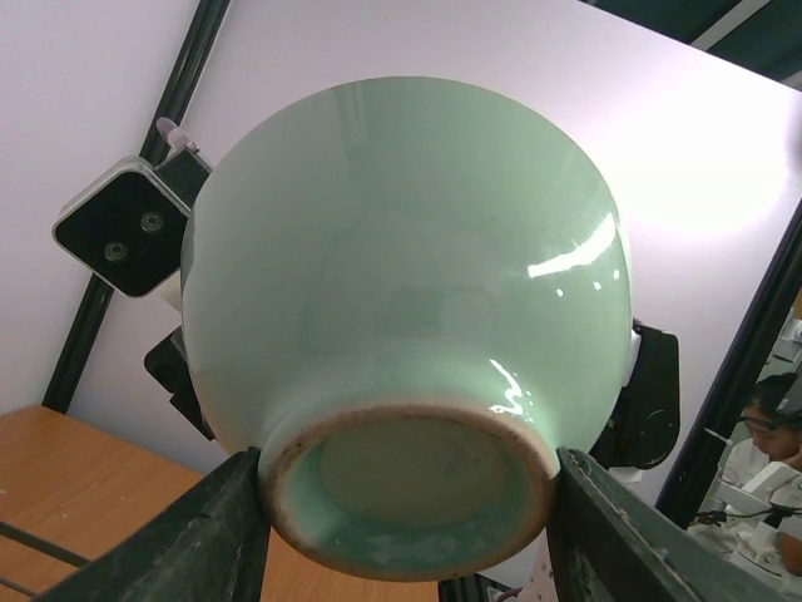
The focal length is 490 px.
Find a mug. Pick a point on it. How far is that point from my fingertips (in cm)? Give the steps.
Where the fingertips would meet: at (403, 482), depth ≈ 9.5 cm
Mug: at (405, 276), depth ≈ 8.5 cm
Ahead = object depth - fingertip depth = 8.5 - 9.5 = -1.0 cm
Right of the fingertips ≈ 0.0 cm
Down from the fingertips ≈ -3.9 cm
Straight-line distance = sqrt(ahead^2 + right^2 + down^2) = sqrt((-1.0)^2 + 0.0^2 + (-3.9)^2) = 4.0 cm
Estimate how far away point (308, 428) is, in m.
0.079
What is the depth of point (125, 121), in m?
0.735
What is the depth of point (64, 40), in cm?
57.7
